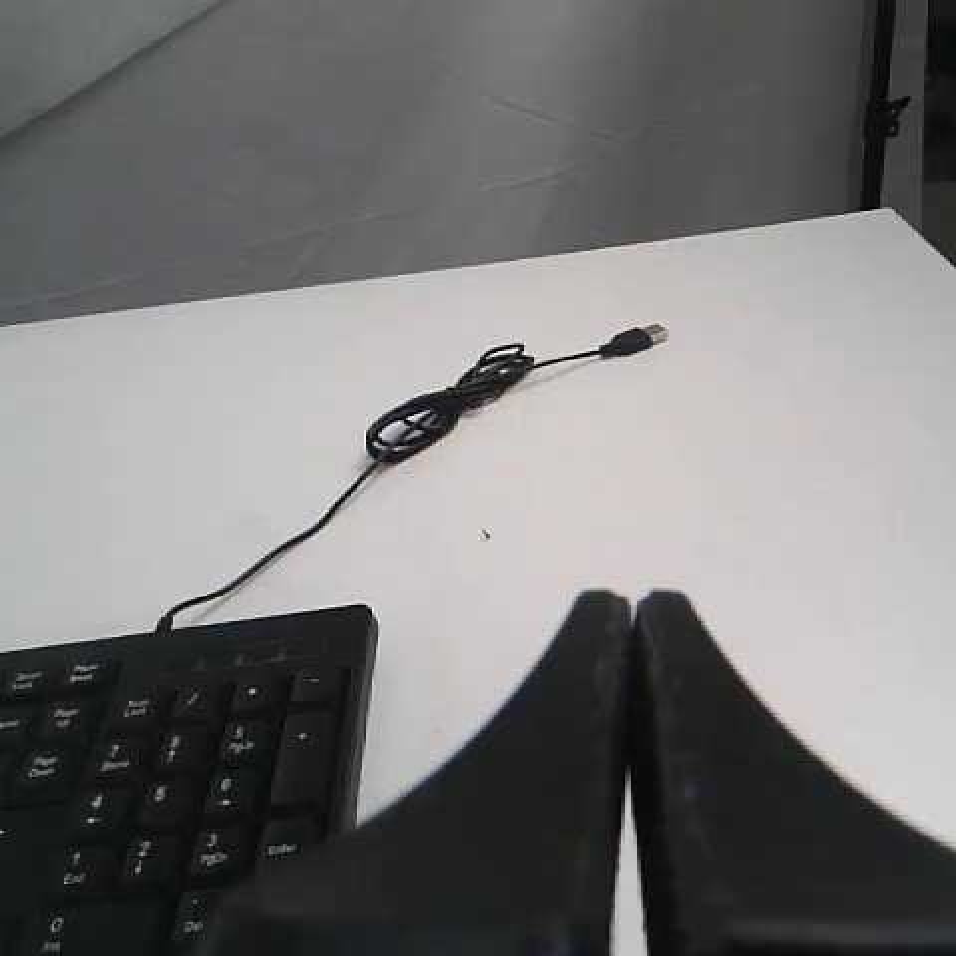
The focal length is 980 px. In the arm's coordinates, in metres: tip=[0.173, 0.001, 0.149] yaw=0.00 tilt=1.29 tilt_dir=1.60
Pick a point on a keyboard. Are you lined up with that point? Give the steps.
Keyboard: pixel (162, 777)
Spot straight below the gripper: below the picture
Error right in the picture ≈ -0.139 m
Error up in the picture ≈ 0.091 m
Picture right, in the arm's axes = (cos(yaw), sin(yaw)) = (cos(0.00), sin(0.00)) = (1.000, 0.000)
Picture up, in the arm's axes = (-sin(yaw), cos(yaw)) = (0.000, 1.000)
Move = error right · picture right + error up · picture up = -0.139 · (1.000, 0.000) + 0.091 · (0.000, 1.000) = (-0.139, 0.091) m
Target = tip + move = (0.173, 0.001) + (-0.139, 0.091) = (0.034, 0.092) m
Length of the move = √((-0.139)² + 0.091²) = 0.166 m
Lined up (within 0.02 m)? 0.166 ≥ 0.02, so no
